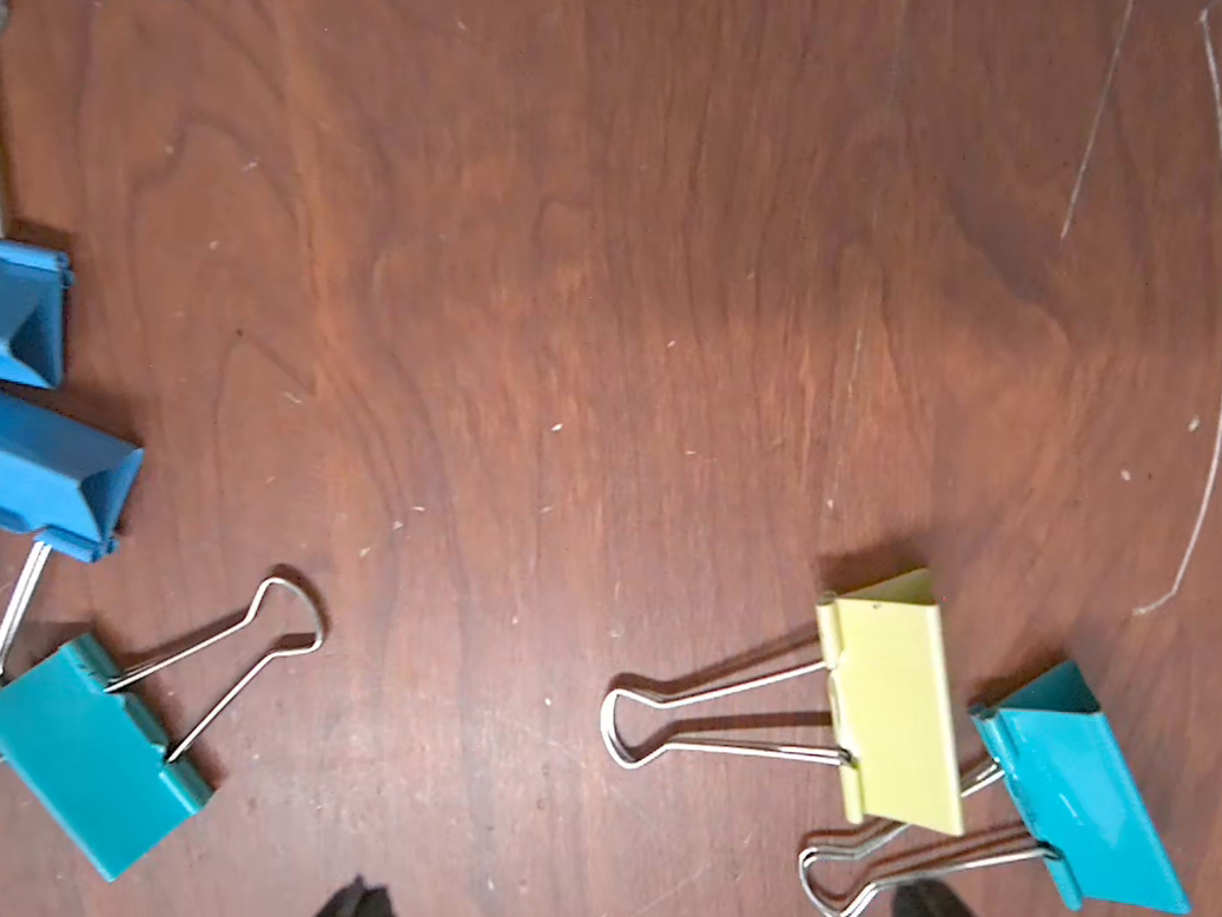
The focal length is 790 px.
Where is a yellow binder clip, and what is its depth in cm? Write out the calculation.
Pixel: (884, 668)
Edge pixels: (605, 743), (950, 700)
Span in pixels = sqrt((950 - 605)**2 + (743 - 700)**2) = 348 px
Real span ~ 8.2 cm
Distance from the camera = focal length * real span / span in pixels = 790 * 8.2 / 348 = 18.6 cm
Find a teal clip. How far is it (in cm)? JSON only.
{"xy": [121, 786], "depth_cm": 19.6}
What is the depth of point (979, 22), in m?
0.160
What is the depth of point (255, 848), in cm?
21.1
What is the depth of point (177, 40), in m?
0.169
